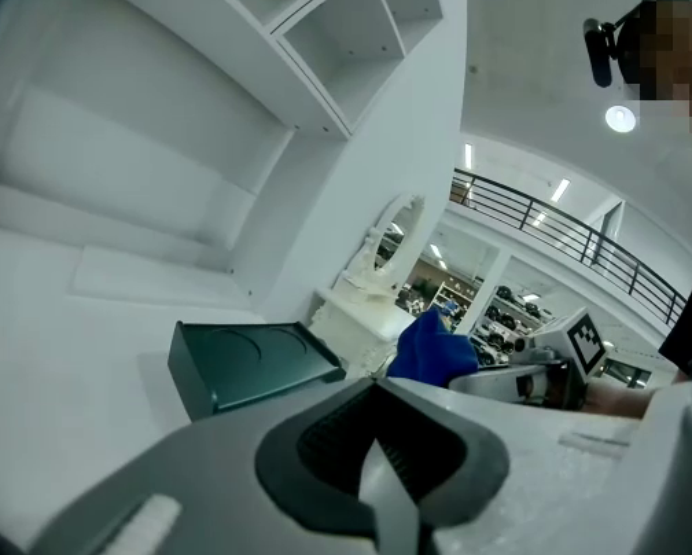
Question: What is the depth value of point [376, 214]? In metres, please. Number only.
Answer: 1.15

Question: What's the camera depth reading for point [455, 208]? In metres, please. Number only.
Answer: 3.23

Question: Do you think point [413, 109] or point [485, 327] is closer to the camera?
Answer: point [413, 109]

